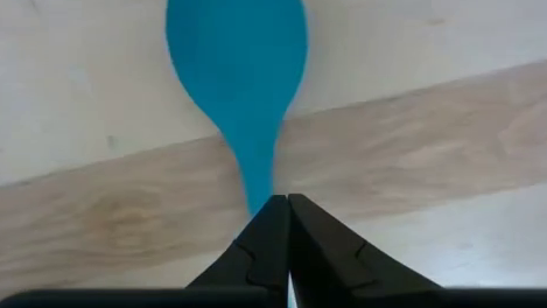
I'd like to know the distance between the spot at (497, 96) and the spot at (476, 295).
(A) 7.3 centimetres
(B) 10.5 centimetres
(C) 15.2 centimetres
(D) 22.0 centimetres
(B)
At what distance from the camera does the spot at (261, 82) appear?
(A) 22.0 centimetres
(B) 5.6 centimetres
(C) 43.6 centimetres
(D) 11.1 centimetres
(D)
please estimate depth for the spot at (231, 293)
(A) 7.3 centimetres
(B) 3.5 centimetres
(B)
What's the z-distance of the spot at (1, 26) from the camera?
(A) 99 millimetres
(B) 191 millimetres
(A)
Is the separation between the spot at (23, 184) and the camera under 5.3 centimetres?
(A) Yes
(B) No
(B)
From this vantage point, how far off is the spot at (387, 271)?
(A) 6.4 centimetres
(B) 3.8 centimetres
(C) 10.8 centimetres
(A)
